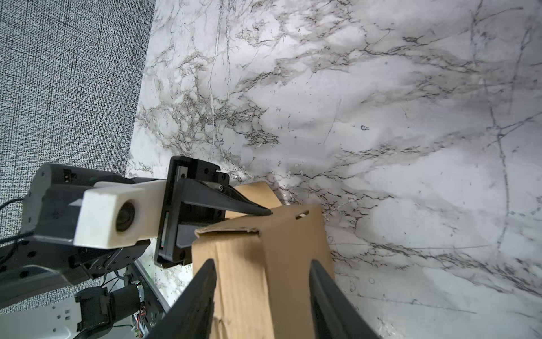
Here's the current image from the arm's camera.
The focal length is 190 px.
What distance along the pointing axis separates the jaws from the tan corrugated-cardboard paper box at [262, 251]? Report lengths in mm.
17 millimetres or so.

